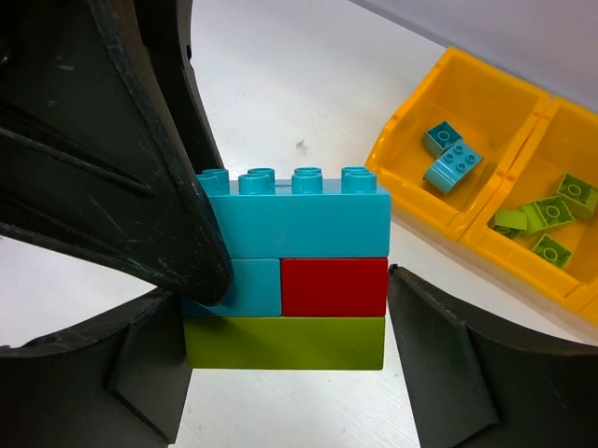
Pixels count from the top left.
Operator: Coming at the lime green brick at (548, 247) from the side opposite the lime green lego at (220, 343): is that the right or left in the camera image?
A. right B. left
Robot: A.
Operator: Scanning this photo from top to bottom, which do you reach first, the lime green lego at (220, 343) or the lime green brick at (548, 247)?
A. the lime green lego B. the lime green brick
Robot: B.
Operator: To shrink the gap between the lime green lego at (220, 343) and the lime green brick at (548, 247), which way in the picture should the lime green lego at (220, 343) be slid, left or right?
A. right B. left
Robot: A.
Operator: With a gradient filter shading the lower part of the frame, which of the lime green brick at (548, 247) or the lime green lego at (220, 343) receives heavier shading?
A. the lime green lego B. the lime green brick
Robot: A.
